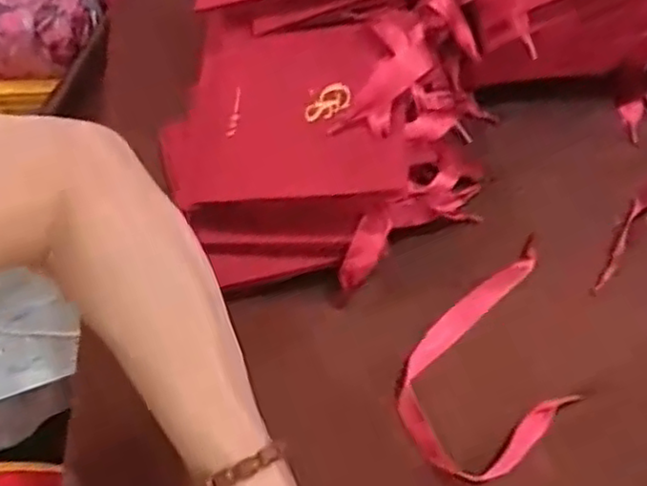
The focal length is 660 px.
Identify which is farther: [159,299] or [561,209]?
[561,209]

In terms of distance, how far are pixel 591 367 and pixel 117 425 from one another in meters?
0.328

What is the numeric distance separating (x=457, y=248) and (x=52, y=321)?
29.40 inches

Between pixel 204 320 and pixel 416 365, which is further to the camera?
pixel 416 365

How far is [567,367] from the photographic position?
0.470 m

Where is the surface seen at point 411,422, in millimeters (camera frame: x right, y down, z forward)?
(55, 112, 424)

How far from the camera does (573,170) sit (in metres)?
0.516

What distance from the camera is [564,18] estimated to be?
484 mm

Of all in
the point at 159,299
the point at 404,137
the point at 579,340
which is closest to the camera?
the point at 159,299

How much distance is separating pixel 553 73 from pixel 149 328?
15.66 inches

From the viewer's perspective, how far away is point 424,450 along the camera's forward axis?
16.46 inches

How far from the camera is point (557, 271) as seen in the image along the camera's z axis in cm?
48.5

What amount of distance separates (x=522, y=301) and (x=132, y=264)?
0.304 m

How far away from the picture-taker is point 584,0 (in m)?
0.470

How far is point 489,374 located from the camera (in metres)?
0.484

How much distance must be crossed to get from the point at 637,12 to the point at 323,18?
9.11 inches

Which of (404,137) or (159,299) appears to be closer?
(159,299)

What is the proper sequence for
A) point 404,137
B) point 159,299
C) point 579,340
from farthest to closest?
point 579,340 > point 404,137 > point 159,299

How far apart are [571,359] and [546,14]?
0.804 feet

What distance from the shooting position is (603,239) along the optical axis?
0.489 m

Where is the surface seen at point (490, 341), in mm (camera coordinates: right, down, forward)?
(121, 71, 489)

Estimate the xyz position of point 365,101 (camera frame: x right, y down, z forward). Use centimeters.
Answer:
(2.6, -8.7, 40.7)

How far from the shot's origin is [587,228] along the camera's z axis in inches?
19.47
